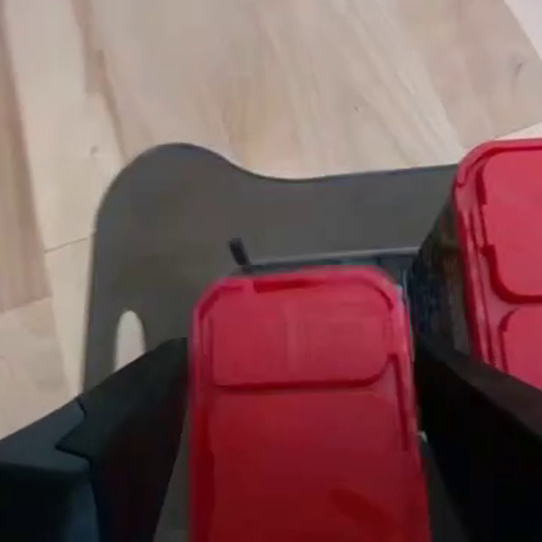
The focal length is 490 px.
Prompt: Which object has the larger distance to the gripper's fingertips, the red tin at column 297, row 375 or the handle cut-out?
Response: handle cut-out

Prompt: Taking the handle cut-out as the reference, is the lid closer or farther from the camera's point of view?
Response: closer

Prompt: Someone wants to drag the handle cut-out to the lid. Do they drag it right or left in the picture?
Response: right

